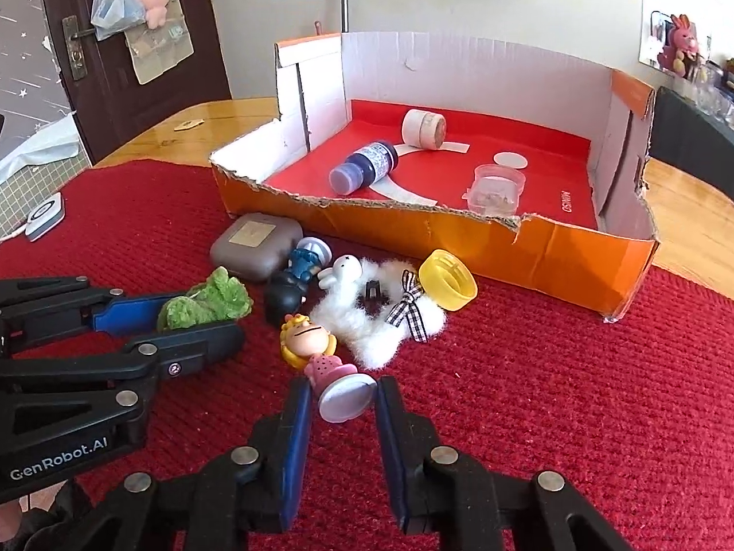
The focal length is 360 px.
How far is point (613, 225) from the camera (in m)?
0.19
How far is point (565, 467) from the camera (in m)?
0.11
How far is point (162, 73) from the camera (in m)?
1.12
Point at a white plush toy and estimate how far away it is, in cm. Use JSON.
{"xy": [373, 341], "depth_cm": 15.1}
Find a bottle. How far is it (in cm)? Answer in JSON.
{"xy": [364, 167], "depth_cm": 23.9}
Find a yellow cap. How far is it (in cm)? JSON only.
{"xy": [446, 281], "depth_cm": 16.6}
